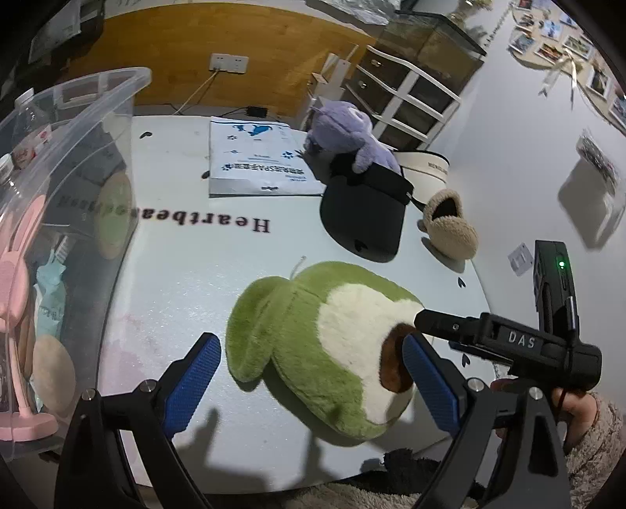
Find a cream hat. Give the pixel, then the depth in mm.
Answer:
(427, 168), 502 mm

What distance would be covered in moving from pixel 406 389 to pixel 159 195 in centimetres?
40.2

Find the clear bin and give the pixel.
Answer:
[78, 165]

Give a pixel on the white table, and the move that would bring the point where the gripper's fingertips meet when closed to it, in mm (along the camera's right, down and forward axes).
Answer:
[188, 298], offset (-140, -2, 116)

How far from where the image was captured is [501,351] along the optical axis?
0.098m

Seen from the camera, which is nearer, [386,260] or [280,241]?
[280,241]

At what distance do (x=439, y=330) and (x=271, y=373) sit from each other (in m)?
0.177

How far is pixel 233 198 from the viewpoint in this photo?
0.344 metres

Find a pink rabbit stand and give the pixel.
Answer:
(16, 313)

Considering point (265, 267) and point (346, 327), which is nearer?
point (346, 327)

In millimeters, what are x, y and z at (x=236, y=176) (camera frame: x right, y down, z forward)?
(-119, -147, 348)

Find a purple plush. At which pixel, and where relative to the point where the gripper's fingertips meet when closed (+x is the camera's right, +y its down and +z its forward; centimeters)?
(344, 133), offset (5.5, -25.4, 21.1)

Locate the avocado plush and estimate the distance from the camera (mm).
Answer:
(325,349), 177 mm

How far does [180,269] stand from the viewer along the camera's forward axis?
0.260m

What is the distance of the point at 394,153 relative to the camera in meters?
0.564

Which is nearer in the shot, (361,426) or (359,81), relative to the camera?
(361,426)

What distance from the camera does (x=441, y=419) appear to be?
66mm

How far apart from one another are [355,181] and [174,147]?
35.1cm

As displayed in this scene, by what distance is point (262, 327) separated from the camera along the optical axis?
18.7 cm

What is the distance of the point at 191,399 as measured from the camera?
0.077m

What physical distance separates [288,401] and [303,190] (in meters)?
0.322

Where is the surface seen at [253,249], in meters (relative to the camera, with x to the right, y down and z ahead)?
(-0.076, -0.025, 0.310)

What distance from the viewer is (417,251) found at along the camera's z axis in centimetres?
42.7
